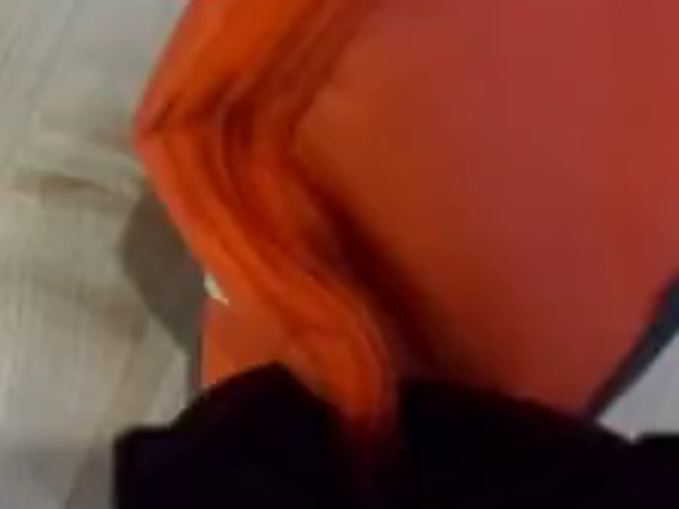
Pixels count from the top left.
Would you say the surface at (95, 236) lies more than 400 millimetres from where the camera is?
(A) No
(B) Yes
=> A
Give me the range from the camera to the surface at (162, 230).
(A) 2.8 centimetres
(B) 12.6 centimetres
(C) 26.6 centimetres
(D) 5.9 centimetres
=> C
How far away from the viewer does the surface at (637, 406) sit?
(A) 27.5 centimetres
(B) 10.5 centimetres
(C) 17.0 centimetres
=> A
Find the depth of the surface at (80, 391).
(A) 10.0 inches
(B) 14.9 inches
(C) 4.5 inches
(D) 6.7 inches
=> A
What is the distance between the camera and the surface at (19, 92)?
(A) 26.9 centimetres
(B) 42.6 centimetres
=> A
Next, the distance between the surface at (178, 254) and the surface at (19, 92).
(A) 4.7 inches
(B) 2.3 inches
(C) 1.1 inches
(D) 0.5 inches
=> B
